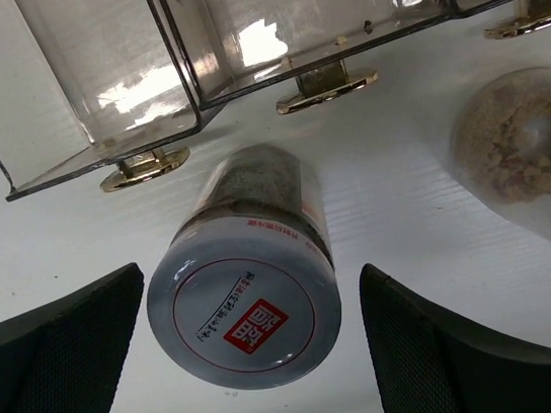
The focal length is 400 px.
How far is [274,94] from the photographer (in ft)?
0.611

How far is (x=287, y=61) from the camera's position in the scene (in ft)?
0.587

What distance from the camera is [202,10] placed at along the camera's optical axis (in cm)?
17.4

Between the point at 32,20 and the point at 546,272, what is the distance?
0.934ft

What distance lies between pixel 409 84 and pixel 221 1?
90 millimetres

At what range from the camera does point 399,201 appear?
0.669ft

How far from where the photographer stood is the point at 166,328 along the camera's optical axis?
124 millimetres

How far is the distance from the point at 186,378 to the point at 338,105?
19.6 centimetres

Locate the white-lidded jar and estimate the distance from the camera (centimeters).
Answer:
(244, 327), 12.2 centimeters

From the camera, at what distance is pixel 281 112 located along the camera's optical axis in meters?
0.149

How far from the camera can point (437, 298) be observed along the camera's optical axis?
8.87 inches

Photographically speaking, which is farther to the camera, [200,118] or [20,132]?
[20,132]

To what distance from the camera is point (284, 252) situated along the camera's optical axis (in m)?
0.112

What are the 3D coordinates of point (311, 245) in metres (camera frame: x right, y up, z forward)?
(0.011, -0.012, 0.118)

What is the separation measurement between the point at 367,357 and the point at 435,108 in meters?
0.151

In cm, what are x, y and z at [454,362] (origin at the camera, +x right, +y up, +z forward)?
(3.3, -2.9, 7.2)

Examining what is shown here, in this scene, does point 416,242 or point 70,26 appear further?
point 416,242

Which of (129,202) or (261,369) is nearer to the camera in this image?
(261,369)
